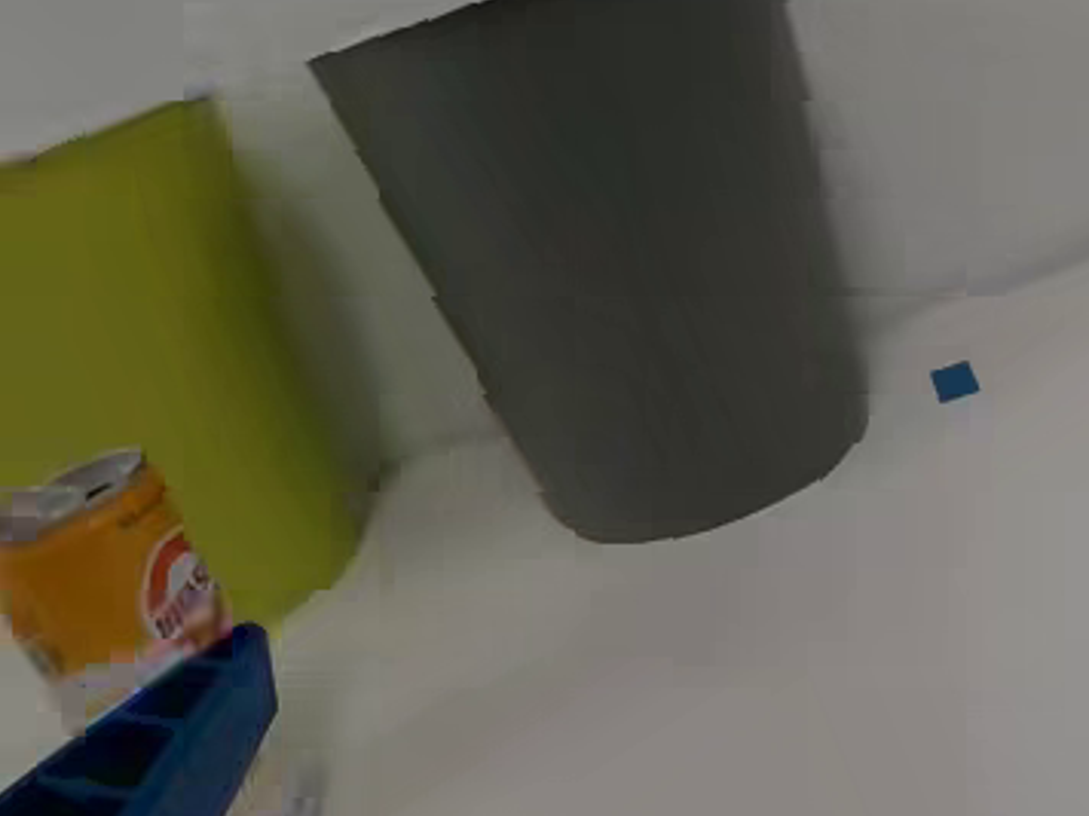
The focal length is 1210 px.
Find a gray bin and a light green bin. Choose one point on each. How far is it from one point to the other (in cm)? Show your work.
Gray bin: pixel (619, 239), depth ≈ 44.6 cm
Light green bin: pixel (126, 340), depth ≈ 48.3 cm
Offset across the image ≈ 20.6 cm
Depth offset = 48.3 − 44.6 = 3.7 cm
Straight-line distance = √(offset across the image² + depth offset²) = √(20.6² + 3.7²) = 20.9 cm
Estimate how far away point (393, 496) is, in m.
0.643
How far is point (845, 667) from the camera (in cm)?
37.8
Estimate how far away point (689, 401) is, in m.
0.473
